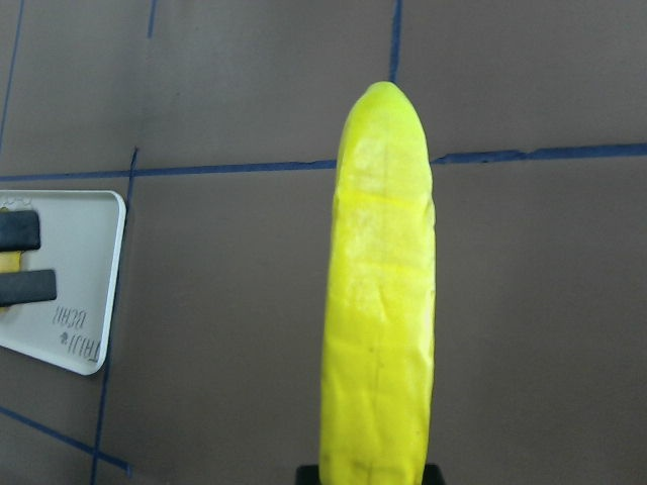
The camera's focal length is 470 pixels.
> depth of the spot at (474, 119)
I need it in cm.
Approximately 43.8 centimeters.
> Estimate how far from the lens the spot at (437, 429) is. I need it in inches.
16.6 inches or so.
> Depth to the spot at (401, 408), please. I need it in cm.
The depth is 12.3 centimeters.
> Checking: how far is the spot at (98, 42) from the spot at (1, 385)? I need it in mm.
About 598 millimeters, straight-line.
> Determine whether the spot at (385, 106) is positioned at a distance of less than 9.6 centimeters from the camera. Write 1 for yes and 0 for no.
0
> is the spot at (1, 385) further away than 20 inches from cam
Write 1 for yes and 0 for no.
1
